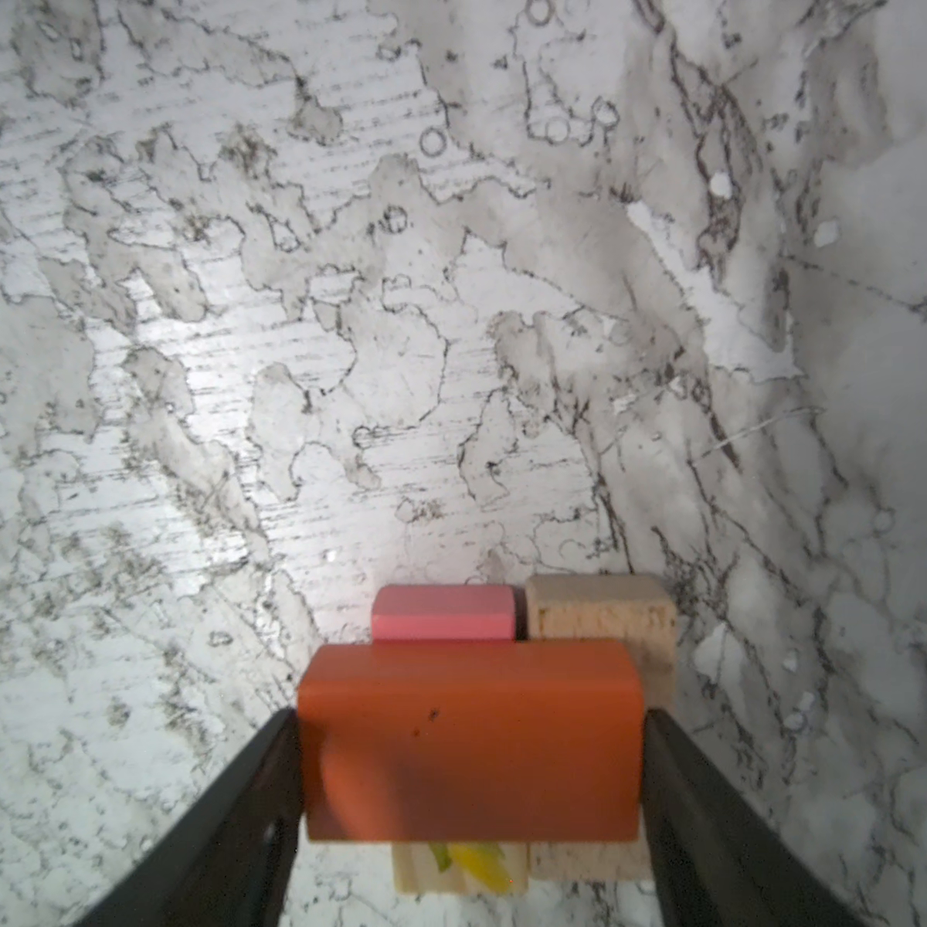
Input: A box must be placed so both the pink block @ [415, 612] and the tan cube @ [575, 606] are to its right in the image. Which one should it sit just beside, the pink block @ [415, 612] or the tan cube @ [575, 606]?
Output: the pink block
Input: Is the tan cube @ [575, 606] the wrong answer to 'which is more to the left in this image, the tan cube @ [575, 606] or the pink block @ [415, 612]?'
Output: yes
